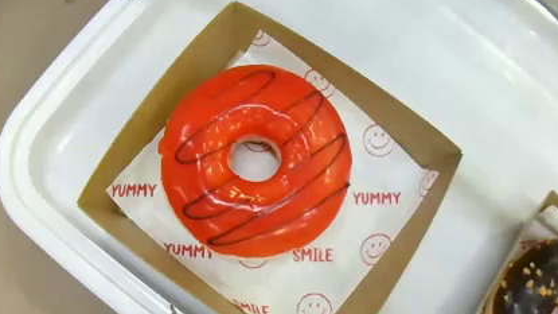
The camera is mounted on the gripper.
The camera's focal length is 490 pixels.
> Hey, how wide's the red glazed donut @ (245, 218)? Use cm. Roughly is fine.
Looks like 9 centimetres.
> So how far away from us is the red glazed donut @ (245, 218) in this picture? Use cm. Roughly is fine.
The depth is 21 centimetres.
